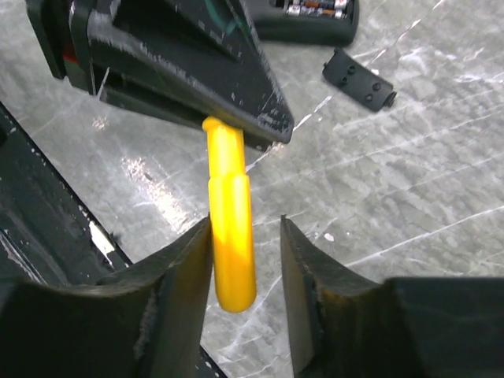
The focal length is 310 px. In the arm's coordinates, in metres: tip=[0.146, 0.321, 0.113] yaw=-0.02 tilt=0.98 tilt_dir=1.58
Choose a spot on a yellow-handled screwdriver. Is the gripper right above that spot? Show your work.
Yellow-handled screwdriver: pixel (228, 184)
Where the gripper would land: (246, 226)
Gap right in the image ~ -0.005 m
Gap up in the image ~ 0.017 m
Image right, in the arm's axes = (cos(yaw), sin(yaw)) = (cos(-0.02), sin(-0.02)) = (1.000, -0.020)
Image up, in the arm's axes = (-sin(yaw), cos(yaw)) = (0.020, 1.000)
Move = gap right * image right + gap up * image up = -0.005 * (1.000, -0.020) + 0.017 * (0.020, 1.000) = (-0.005, 0.017) m
Target = tip + move = (0.146, 0.321) + (-0.005, 0.017) = (0.141, 0.338) m
Length of the move = sqrt((-0.005)**2 + 0.017**2) = 0.018 m
Lined up (within 0.02 m)? 0.018 < 0.02, so yes
